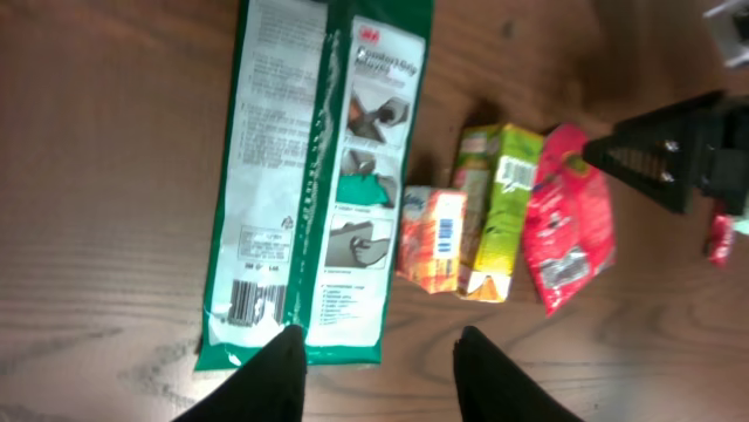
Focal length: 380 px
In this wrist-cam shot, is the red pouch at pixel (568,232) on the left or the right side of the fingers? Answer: right
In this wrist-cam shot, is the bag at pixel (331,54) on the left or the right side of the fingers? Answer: left
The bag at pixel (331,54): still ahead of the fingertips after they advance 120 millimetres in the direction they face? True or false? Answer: true
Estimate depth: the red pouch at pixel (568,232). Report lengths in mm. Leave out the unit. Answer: 364
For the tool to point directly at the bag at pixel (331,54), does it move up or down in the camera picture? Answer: up
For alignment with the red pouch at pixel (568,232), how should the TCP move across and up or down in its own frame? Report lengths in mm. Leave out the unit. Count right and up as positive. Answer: 184, -106
